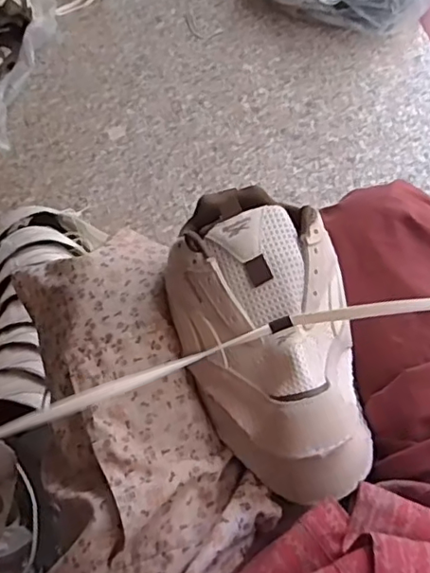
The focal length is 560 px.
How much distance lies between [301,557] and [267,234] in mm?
209

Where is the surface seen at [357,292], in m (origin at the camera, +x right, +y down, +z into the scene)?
(0.112, 0.004, 0.436)

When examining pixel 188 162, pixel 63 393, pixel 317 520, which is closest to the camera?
pixel 317 520

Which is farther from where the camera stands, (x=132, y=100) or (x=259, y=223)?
(x=132, y=100)

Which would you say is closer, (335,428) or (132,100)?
(335,428)

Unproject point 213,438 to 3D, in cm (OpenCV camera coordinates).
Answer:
(0.0, 11.4, 42.8)

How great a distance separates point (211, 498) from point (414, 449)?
144 mm

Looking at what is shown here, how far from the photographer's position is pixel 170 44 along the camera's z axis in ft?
3.620

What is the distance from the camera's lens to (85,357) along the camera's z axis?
42.5 centimetres

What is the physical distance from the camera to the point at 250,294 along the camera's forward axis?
0.395 metres

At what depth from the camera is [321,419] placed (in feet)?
1.174

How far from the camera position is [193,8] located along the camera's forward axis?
1141mm

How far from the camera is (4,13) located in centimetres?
104.6

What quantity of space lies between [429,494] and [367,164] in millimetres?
703

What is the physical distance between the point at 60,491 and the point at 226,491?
0.118m

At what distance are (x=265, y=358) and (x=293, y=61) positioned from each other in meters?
0.831

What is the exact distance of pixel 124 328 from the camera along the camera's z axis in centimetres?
42.9

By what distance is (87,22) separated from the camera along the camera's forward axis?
3.736 ft

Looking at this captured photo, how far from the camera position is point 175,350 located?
434mm

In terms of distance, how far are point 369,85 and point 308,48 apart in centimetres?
14.6

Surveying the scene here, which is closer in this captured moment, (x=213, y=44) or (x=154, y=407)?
(x=154, y=407)

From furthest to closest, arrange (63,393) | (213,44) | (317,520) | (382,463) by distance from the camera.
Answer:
(213,44)
(63,393)
(382,463)
(317,520)

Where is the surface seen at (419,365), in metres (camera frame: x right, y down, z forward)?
(0.147, 0.056, 0.399)
